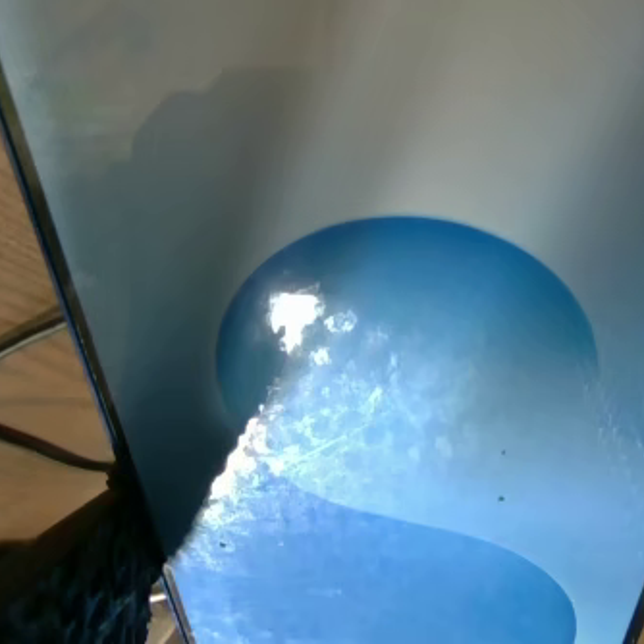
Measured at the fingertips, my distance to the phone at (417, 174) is 56 millimetres.
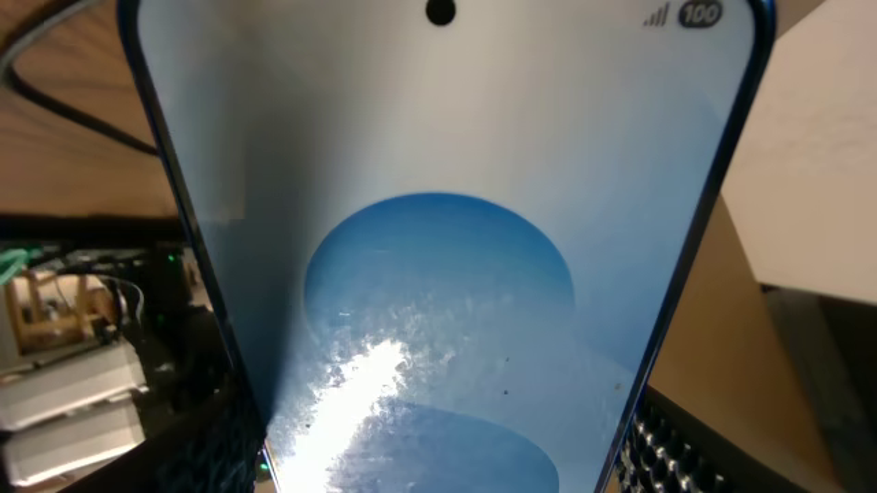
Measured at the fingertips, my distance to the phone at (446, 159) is 56 millimetres.
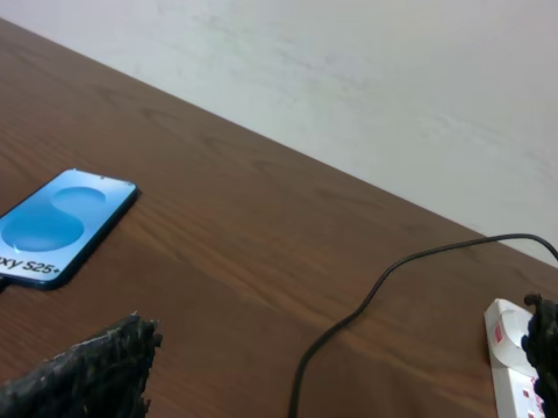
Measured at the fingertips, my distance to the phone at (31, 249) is 301 millimetres.
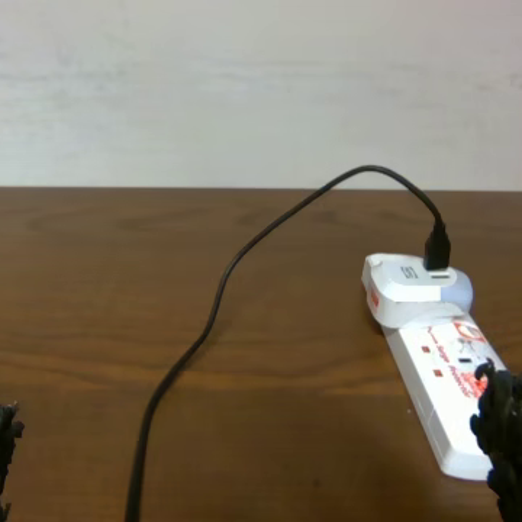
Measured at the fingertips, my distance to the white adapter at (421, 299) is 266 millimetres.
